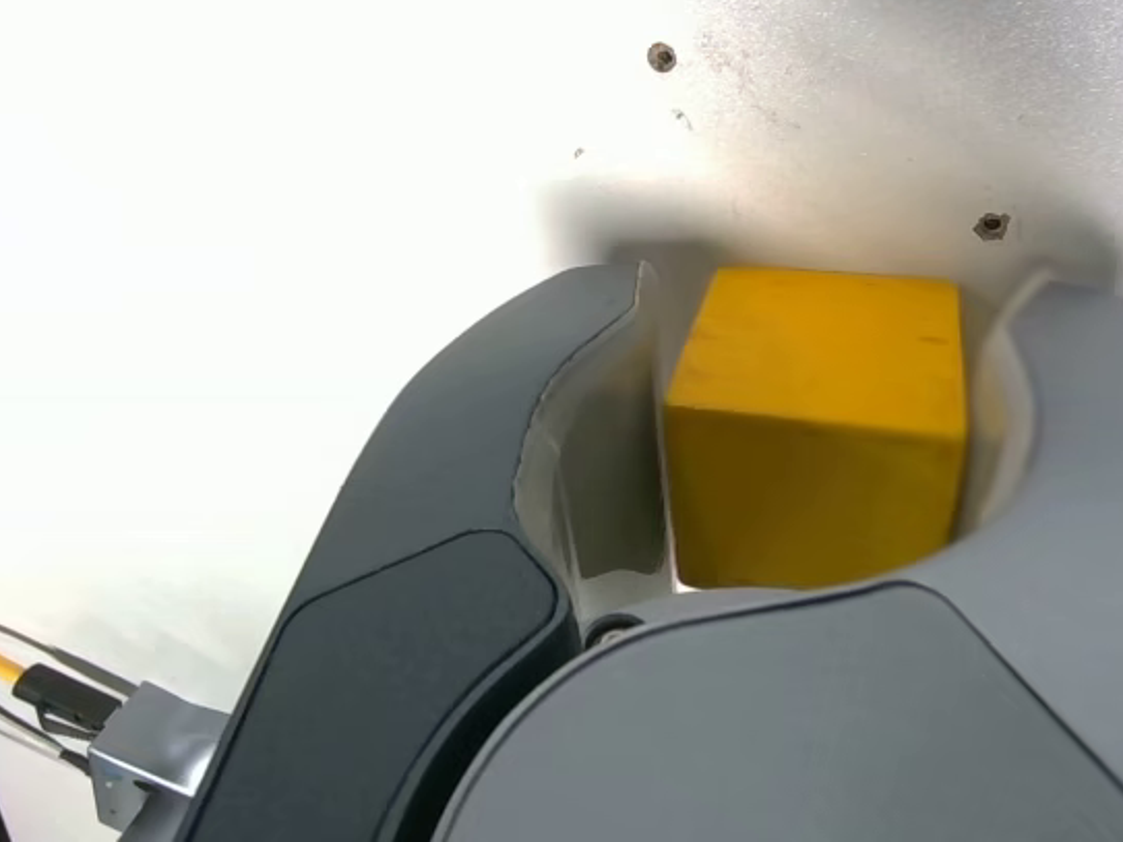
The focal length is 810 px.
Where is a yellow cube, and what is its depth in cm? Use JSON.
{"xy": [817, 421], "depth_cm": 10.5}
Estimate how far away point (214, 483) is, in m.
0.23
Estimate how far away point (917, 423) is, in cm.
10.3
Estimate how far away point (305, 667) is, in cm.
6.6
